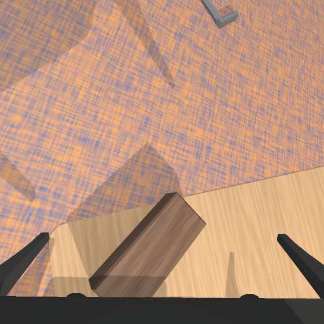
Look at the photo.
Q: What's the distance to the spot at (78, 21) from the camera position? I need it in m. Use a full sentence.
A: The range from the camera to the spot at (78, 21) is 0.142 metres.
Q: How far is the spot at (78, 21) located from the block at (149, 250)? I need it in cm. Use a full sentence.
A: The estimated distance from the block at (149, 250) to the spot at (78, 21) is 14.1 centimetres.
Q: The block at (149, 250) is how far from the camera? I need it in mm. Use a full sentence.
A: The z-distance from the camera to the block at (149, 250) is 113 millimetres.
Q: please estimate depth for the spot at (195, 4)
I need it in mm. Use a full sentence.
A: Measured from the camera, the spot at (195, 4) is 182 millimetres away.
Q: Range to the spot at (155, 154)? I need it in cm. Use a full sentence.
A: The z-distance from the camera to the spot at (155, 154) is 14.4 centimetres.
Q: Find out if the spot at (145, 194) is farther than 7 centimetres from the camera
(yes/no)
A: yes
